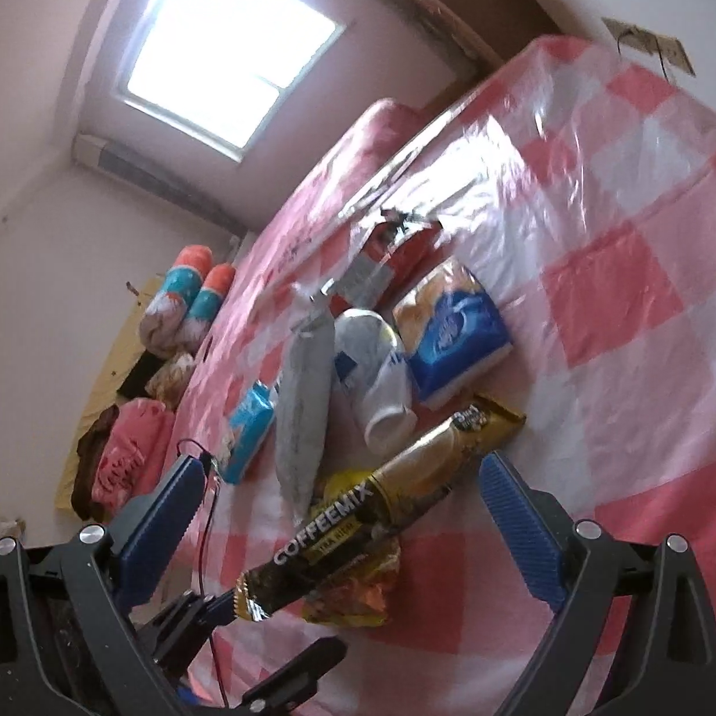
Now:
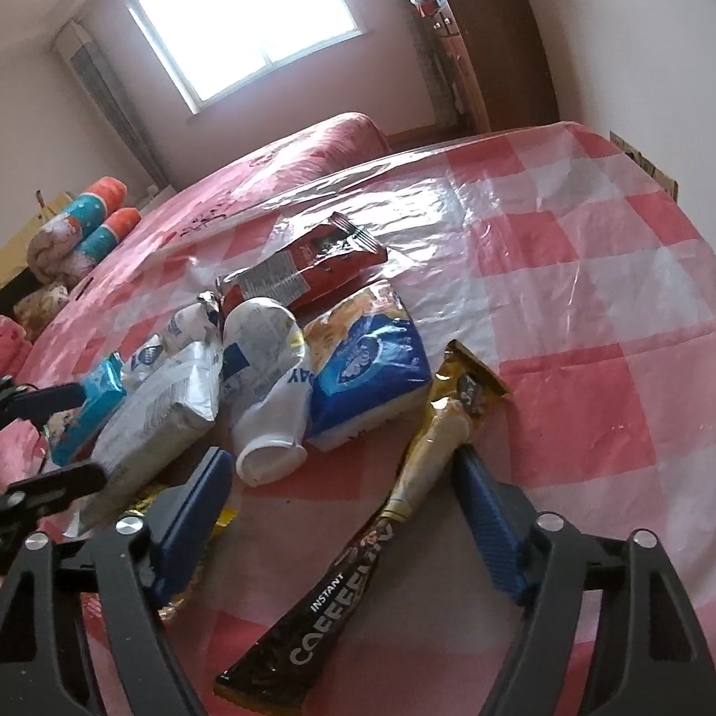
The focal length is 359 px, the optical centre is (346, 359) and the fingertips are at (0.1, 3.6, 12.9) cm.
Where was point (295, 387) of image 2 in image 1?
[395, 368]
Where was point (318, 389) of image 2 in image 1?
[419, 361]
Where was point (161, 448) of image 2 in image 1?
[316, 439]
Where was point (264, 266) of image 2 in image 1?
[350, 271]
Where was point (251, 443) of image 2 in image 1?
[372, 420]
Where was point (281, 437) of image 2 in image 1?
[393, 408]
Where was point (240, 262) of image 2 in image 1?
[334, 272]
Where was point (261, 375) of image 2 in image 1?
[368, 369]
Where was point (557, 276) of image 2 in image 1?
[567, 184]
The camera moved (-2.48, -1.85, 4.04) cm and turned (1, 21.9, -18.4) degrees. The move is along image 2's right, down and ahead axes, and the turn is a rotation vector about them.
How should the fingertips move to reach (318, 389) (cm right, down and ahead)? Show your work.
Same point in image 1: (419, 361)
Lens distortion: small
With the camera's turn undone = (419, 361) rotated by (-1, -21.9, 18.4) degrees = (277, 368)
Shift in x = 277 - 318 = -41 px
Pixels from centre = 277 - 346 = -69 px
Depth = (focal length · move right - pixels from centre · move ahead) / shift = (359 · (-2.48) - (-69) · 4.04) / (-41) = (-890.32 - (-278.76)) / (-41) = -611.56 / (-41) = 14.9 cm
Right of the camera = (x - centre x) · depth / focal length = (318 - 346) · 14.9 / 359 = -1.2 cm
Down from the camera = (y - centre y) · depth / focal length = (389 - 359) · 14.9 / 359 = 1.2 cm
From the fingertips = (right, down, depth) - fingertips = (-1.2, 1.2, 14.9) - (0.1, 3.6, 12.9) = (-1.3, -2.4, 2.0) cm
Is that point where the fingertips would close? no
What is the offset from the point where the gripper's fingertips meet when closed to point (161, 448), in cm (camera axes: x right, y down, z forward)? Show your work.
Same point in image 1: (316, 439)
Lens distortion: too large to triangulate
Depth ≈ 15.1 cm
Right of the camera ≈ -8.8 cm
Down from the camera ≈ 4.3 cm
From the fingertips = (right, down, depth) - fingertips = (-8.8, 4.3, 15.1) - (0.1, 3.6, 12.9) = (-8.9, 0.7, 2.2) cm
Is that point where the fingertips would close? no
